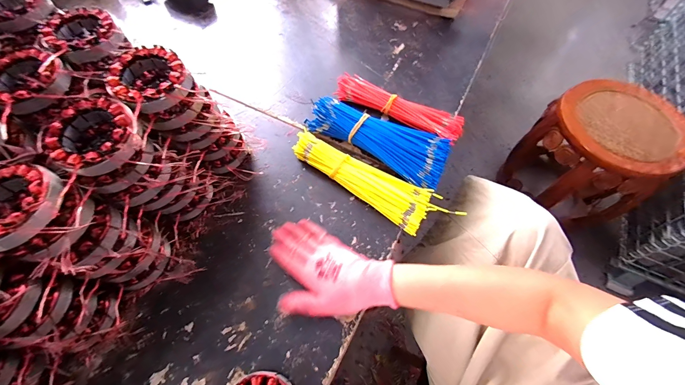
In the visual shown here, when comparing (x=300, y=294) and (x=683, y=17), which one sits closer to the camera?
(x=300, y=294)

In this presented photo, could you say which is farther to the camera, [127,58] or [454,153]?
[454,153]

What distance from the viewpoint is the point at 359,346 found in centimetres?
87.6

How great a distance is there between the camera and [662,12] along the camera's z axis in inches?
50.22

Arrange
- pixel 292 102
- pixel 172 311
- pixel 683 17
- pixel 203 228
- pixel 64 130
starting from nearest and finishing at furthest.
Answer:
1. pixel 64 130
2. pixel 172 311
3. pixel 203 228
4. pixel 292 102
5. pixel 683 17

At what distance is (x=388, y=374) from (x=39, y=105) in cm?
93.6

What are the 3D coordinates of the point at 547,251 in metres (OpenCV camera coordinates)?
(0.295, 0.085, 0.429)

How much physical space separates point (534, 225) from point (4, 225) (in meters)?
0.607

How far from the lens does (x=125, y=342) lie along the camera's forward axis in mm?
388

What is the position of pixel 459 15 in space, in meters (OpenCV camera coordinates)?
(0.271, -0.409, 0.687)

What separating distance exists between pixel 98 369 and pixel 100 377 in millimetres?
11

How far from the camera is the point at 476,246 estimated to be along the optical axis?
18.54 inches

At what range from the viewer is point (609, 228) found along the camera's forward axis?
1.029 m

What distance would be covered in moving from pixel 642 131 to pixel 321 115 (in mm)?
828

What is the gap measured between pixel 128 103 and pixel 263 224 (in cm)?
22.9

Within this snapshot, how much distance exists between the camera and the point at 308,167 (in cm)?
50.6

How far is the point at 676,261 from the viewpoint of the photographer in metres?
0.762

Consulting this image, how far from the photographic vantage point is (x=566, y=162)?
80.5 centimetres

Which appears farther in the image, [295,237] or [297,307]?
[295,237]

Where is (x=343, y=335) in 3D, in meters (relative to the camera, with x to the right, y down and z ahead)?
(0.001, 0.185, 0.384)

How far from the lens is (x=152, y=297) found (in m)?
0.418

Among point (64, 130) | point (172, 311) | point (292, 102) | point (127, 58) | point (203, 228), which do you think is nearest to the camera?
point (64, 130)

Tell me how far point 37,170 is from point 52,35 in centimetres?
20.9
